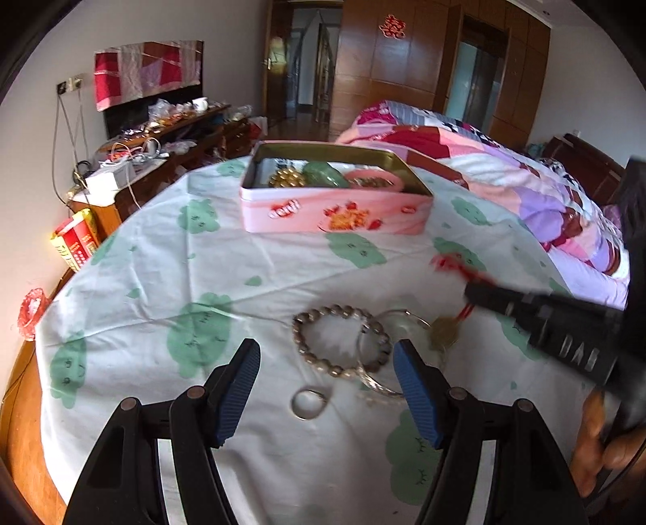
(1) From where this photo was taken, how far away is the patchwork quilt near [505, 162]?
Solution: It's 594 mm away.
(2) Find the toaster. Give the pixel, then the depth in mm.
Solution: I don't see any toaster in this image.
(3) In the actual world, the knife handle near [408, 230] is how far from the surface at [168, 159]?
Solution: This image doesn't seem to have a knife handle in it.
